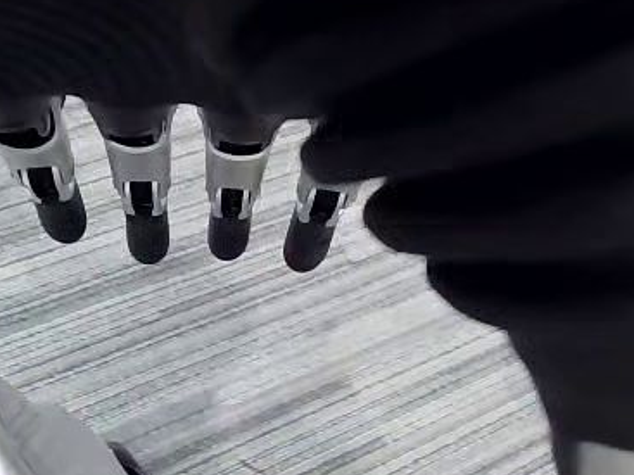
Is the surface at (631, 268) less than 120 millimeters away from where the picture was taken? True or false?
true

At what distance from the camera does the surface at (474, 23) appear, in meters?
Somewhere near 0.050 meters.

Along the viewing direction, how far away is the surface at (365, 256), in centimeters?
Somewhere near 59.6 centimeters.

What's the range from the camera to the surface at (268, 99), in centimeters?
Maybe 6.7 centimeters.

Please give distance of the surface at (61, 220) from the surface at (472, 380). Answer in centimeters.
roughly 48.9 centimeters

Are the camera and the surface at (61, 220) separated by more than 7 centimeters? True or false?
true

